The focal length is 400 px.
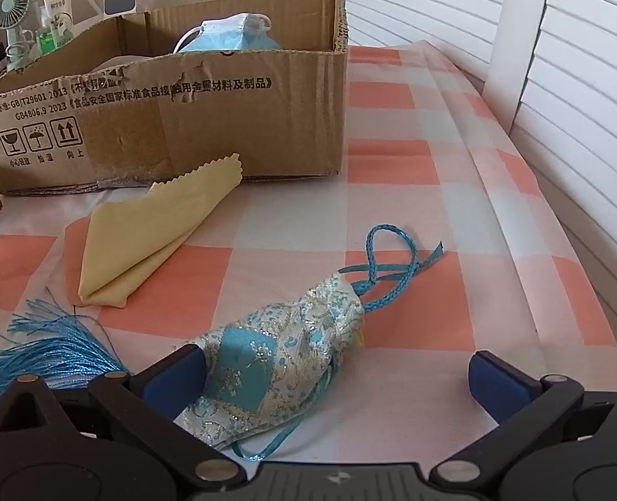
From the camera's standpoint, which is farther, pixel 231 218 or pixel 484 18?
pixel 484 18

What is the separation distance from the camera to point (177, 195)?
0.21 meters

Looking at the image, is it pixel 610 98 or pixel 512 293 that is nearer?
pixel 512 293

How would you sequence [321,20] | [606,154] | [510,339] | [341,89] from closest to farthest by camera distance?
[510,339] → [341,89] → [606,154] → [321,20]

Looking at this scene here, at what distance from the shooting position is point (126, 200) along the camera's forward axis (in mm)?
214

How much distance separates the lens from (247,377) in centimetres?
12.5

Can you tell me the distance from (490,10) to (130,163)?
0.40m

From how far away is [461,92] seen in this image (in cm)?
35.5

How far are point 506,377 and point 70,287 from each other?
0.628 feet

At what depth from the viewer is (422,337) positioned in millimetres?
160

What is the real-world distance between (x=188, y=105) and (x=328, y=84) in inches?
2.90

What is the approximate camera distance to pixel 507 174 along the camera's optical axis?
0.24 metres

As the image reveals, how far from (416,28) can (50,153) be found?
500 millimetres

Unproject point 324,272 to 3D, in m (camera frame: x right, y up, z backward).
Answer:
(0.007, -0.010, -0.189)

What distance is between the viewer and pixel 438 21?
18.04 inches

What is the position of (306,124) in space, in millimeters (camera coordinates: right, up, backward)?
(-2, 66, -208)

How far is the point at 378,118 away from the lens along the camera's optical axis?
0.30 meters

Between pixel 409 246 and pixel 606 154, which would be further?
pixel 606 154

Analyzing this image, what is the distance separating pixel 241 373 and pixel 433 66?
406mm

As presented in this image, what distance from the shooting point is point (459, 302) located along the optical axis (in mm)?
172

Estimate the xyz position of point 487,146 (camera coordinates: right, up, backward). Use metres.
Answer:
(0.130, 0.077, -0.273)

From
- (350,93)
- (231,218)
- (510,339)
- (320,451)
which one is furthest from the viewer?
(350,93)

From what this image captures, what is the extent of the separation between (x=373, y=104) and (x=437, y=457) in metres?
0.28
